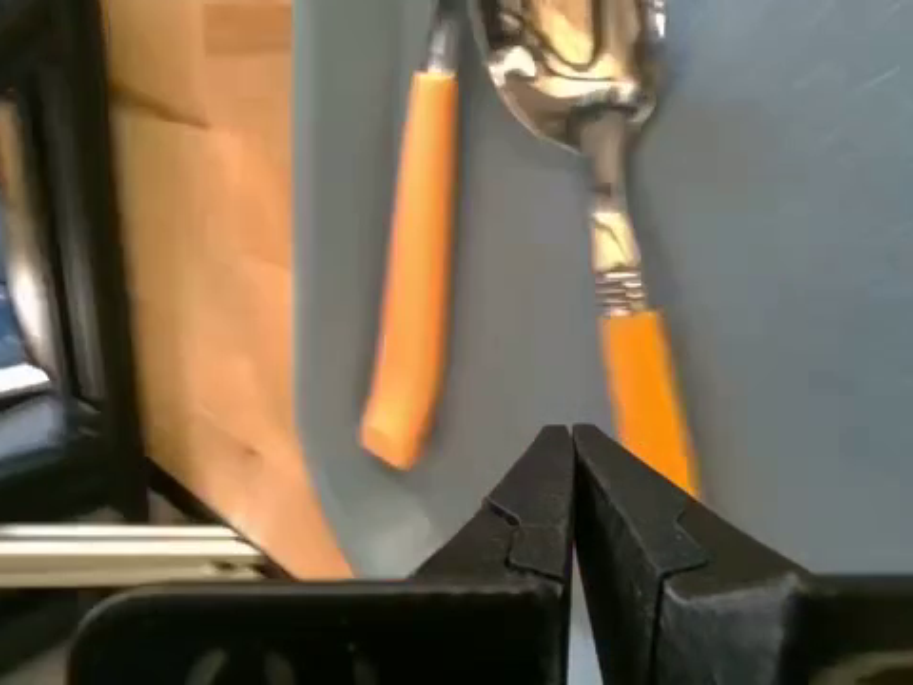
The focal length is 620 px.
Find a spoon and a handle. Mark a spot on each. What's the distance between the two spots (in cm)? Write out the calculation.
Spoon: at (569, 48), depth ~ 13.5 cm
Handle: at (409, 371), depth ~ 18.1 cm
Offset in the image plane ~ 8.5 cm
Depth offset = 18.1 - 13.5 = 4.6 cm
Distance = sqrt(offset in the image plane**2 + depth offset**2) = sqrt(8.5**2 + 4.6**2) = 9.7 cm
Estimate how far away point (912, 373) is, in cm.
11.3
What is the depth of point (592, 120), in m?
0.136
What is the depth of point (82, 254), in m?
0.299
